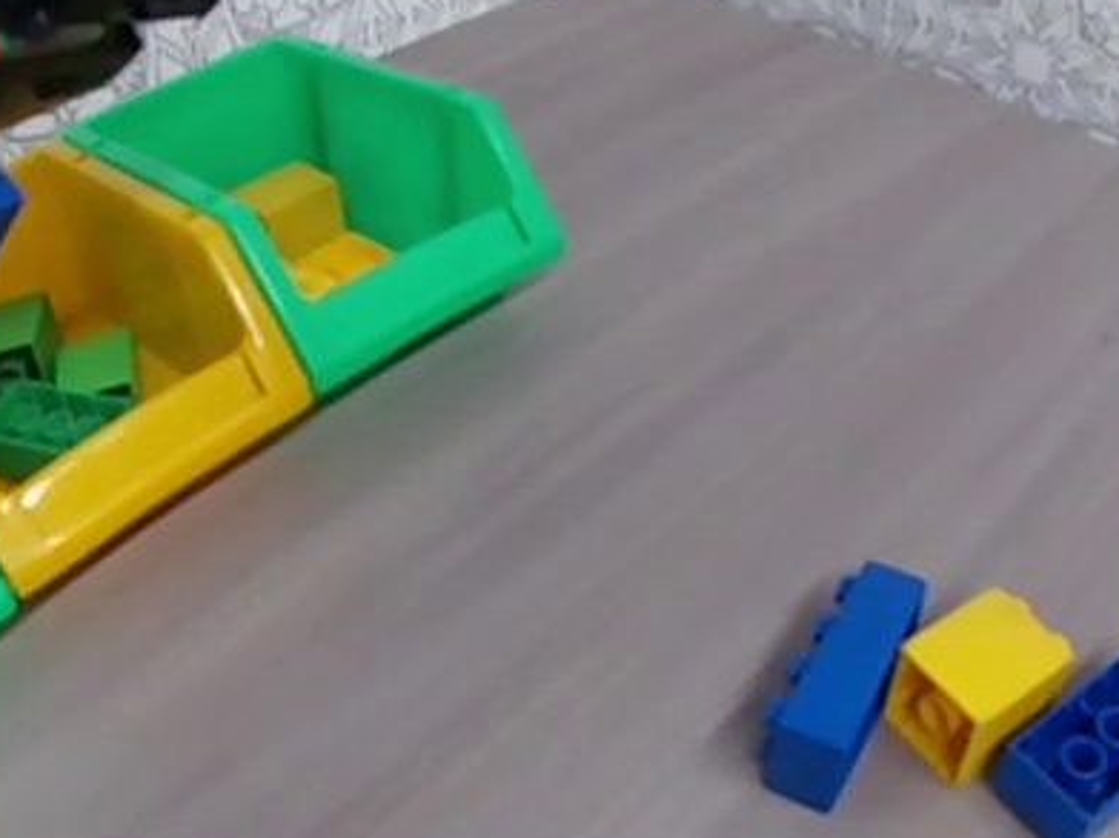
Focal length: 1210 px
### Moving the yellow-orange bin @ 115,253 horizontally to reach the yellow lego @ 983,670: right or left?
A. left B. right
B

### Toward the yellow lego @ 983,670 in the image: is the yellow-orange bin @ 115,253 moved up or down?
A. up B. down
B

